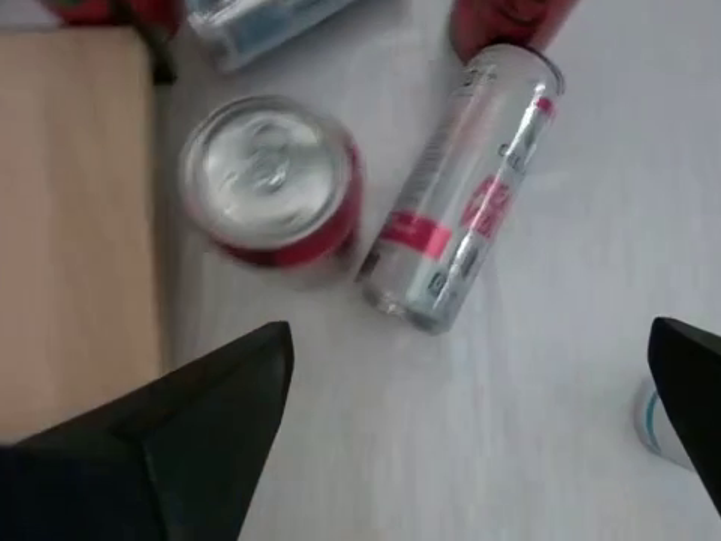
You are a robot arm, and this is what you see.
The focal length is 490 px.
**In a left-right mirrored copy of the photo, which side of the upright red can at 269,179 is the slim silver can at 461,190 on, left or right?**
left

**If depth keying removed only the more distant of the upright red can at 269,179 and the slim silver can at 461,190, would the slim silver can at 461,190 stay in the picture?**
no

